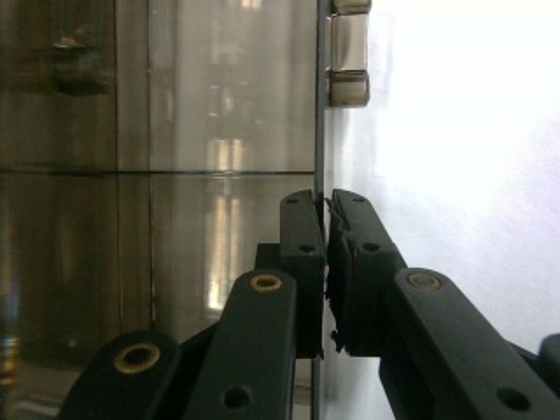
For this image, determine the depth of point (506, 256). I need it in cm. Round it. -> 12 centimetres
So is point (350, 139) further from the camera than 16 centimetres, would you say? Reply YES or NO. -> NO
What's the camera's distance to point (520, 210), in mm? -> 116 millimetres
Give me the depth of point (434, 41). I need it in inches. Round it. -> 5 inches
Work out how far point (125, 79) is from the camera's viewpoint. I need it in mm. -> 139 millimetres
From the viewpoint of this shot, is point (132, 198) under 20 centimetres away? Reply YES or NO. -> YES
